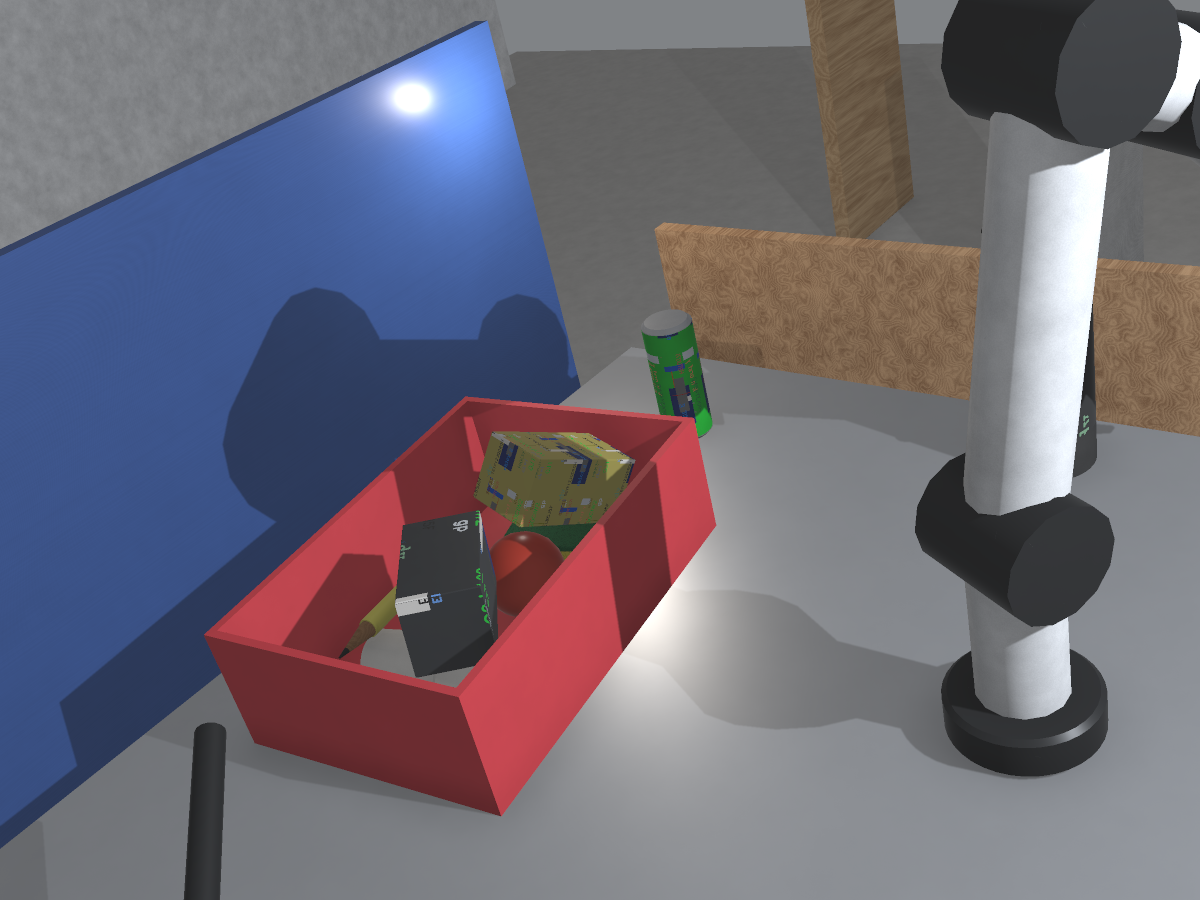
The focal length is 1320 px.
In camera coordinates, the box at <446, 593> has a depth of 1.0 metres.
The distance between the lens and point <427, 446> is 1.3 metres.
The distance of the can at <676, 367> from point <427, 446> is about 0.3 metres.
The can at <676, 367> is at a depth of 1.3 metres.
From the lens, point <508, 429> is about 1.3 metres away.
